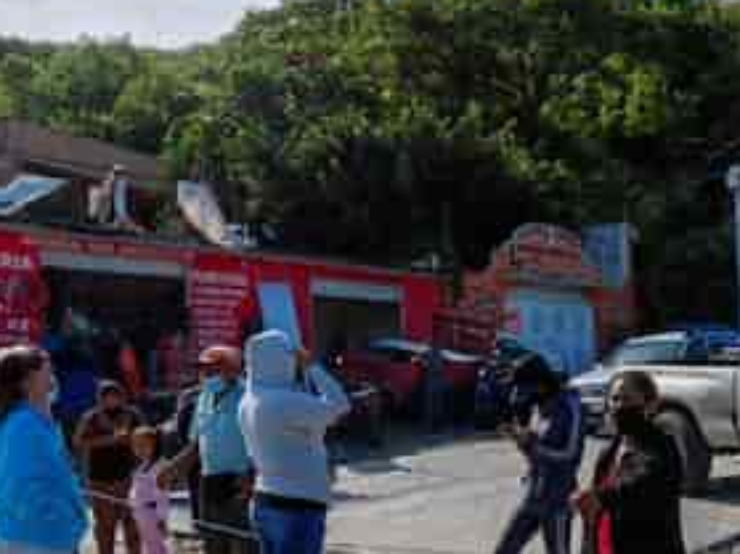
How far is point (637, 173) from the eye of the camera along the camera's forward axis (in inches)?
1058

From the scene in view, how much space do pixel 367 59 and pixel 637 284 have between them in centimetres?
998

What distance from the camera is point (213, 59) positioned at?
3544cm

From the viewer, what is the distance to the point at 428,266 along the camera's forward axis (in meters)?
20.7

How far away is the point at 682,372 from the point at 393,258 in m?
14.1

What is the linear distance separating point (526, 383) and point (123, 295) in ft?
43.3

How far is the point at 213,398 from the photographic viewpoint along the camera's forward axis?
18.7 feet

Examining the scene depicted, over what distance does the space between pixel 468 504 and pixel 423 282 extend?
11785 mm

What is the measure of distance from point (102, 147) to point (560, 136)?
16.0 metres

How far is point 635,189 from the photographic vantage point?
2537 centimetres

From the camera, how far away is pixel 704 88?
28.4 m

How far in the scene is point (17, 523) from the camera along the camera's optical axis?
3.70 m

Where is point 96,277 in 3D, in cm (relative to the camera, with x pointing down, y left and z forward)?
(11, 422, 1635)

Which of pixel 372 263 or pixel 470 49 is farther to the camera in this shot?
pixel 470 49

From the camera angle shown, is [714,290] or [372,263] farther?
[714,290]

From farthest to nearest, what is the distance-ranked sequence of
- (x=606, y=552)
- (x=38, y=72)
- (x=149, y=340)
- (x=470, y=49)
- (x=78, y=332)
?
(x=38, y=72)
(x=470, y=49)
(x=149, y=340)
(x=78, y=332)
(x=606, y=552)

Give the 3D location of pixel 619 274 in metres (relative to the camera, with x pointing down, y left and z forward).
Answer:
(-0.11, -6.56, 23.51)

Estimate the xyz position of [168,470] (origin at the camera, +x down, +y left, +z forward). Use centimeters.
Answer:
(113, 111, 553)

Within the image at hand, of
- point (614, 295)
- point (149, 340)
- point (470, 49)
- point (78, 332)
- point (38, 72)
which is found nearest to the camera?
point (78, 332)

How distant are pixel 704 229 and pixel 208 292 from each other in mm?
15427

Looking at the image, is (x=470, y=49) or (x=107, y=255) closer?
(x=107, y=255)

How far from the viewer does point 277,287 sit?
17.8 meters

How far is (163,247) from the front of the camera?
641 inches
